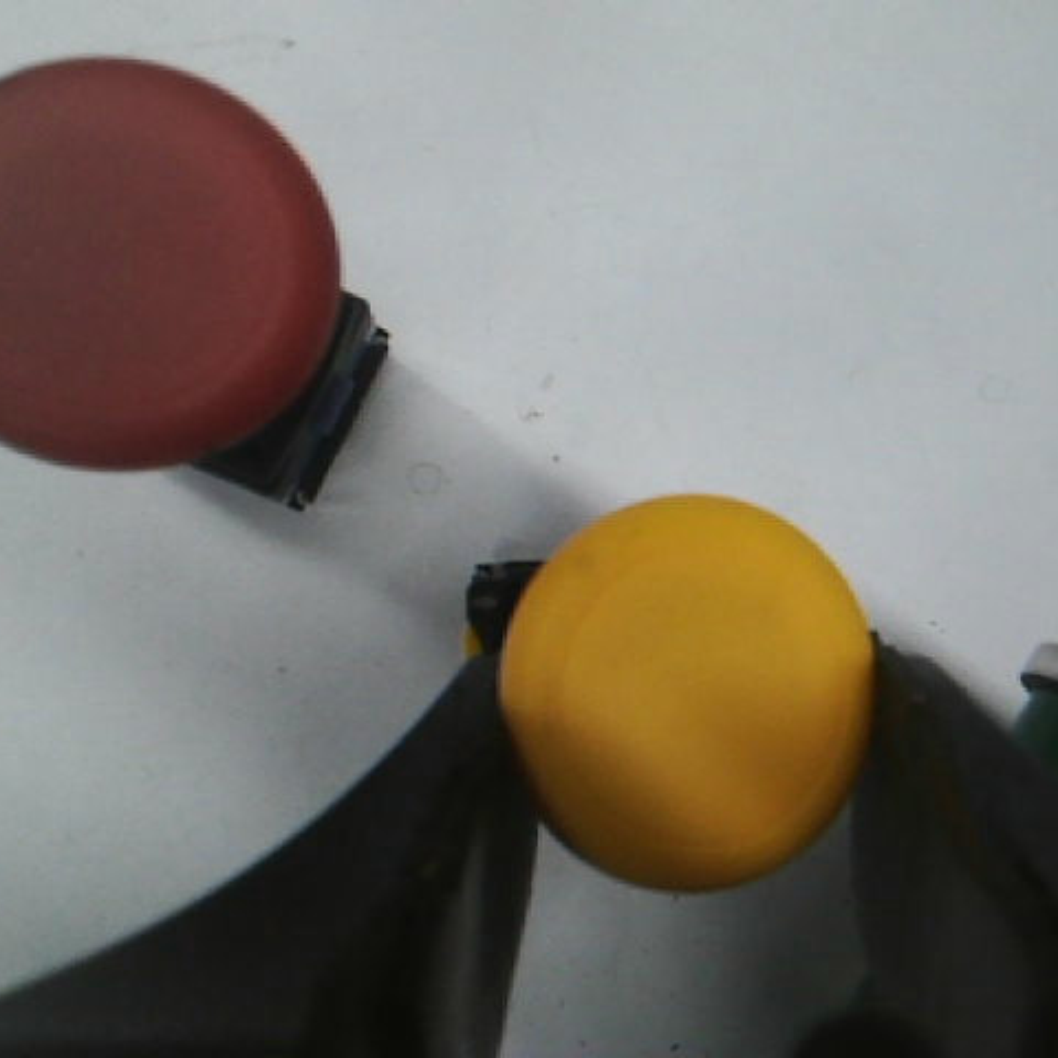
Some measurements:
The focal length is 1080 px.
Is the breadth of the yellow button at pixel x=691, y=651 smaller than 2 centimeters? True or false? False
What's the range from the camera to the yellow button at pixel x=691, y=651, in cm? 10.6 centimeters
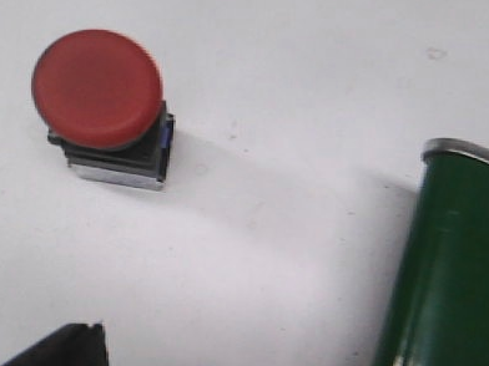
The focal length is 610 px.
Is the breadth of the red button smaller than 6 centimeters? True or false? True
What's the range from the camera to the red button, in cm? 18.8 centimeters
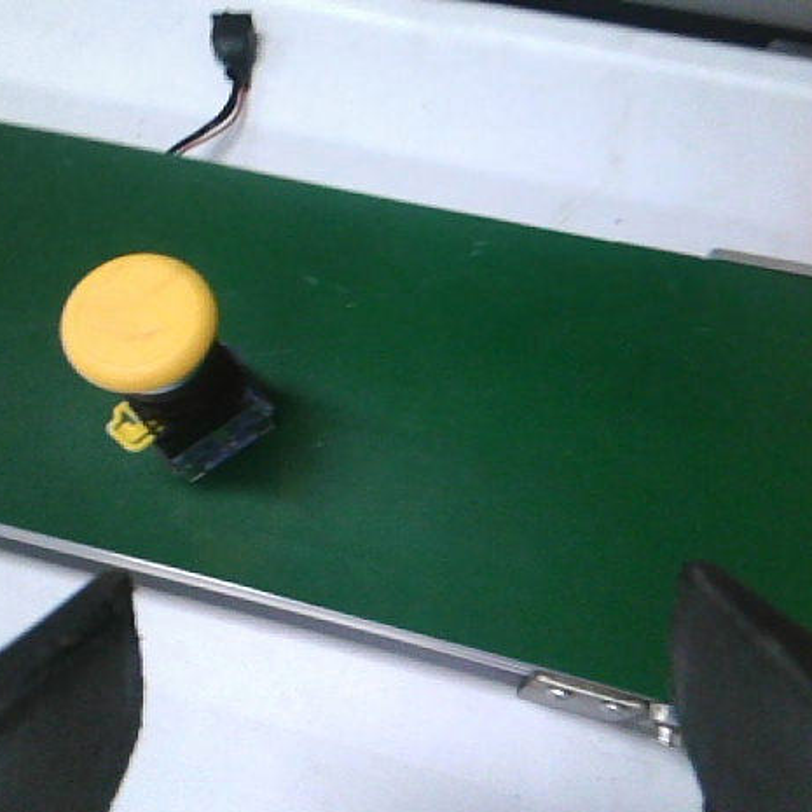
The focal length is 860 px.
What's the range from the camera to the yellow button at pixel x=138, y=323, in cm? 20.8 centimeters
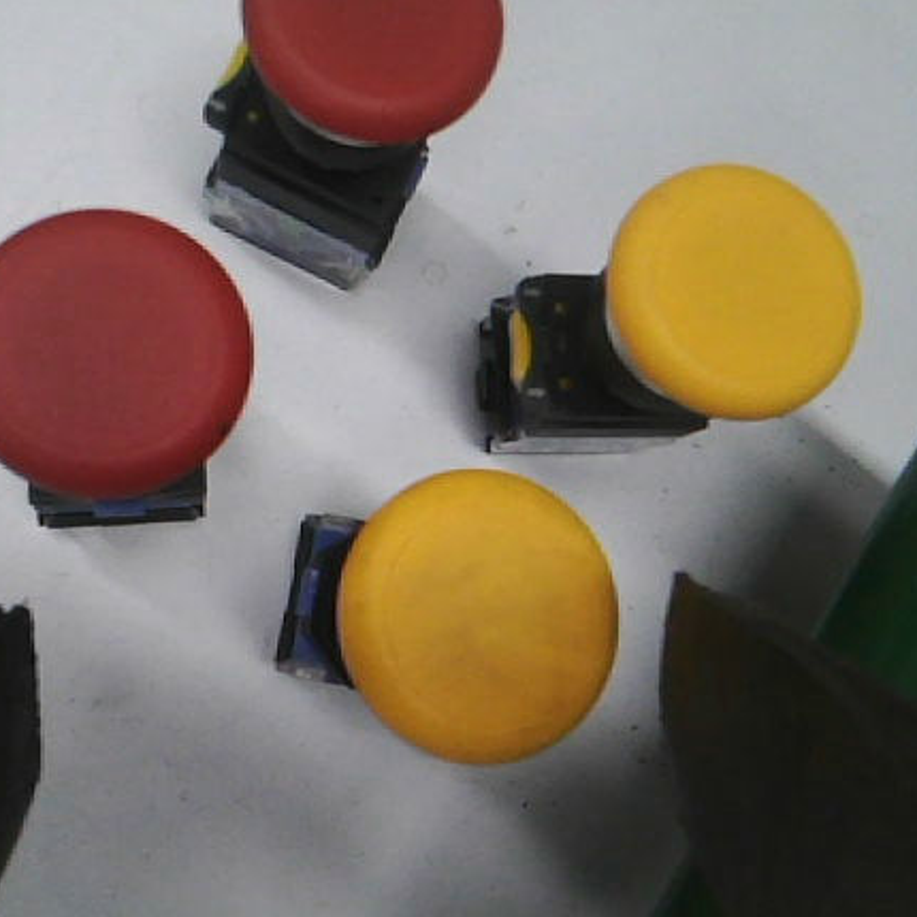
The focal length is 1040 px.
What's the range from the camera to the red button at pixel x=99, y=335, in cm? 13.5 centimeters
